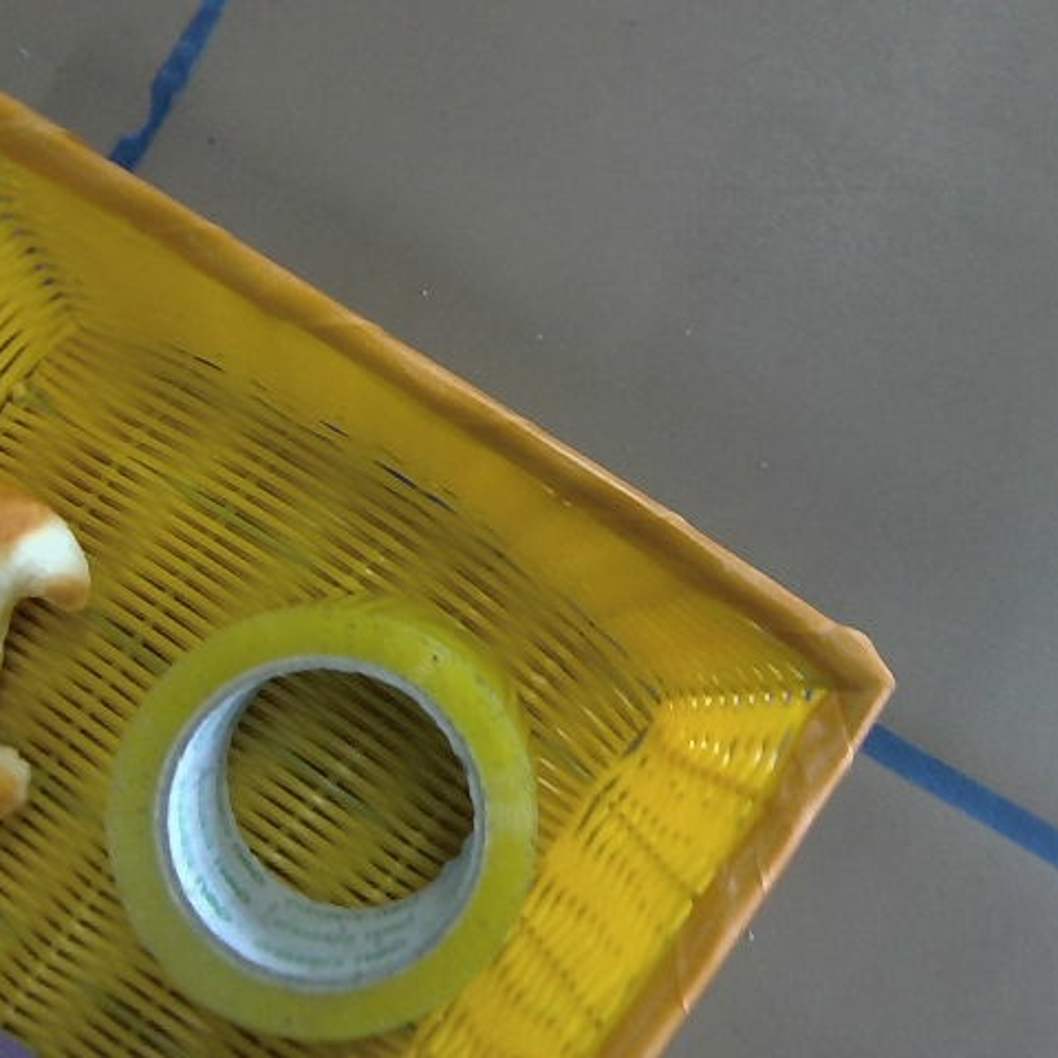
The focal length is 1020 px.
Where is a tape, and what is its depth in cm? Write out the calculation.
Location: (287, 964)
Opposite edges: (106, 822), (534, 822)
Apparent size = 534 − 106 = 428 px
Real size ≈ 11.0 cm
Distance = focal length × real size / apparent size = 1020 × 11.0 / 428 = 26.2 cm
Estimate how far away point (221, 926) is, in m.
0.265
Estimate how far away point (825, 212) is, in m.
0.319
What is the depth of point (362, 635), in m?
0.254
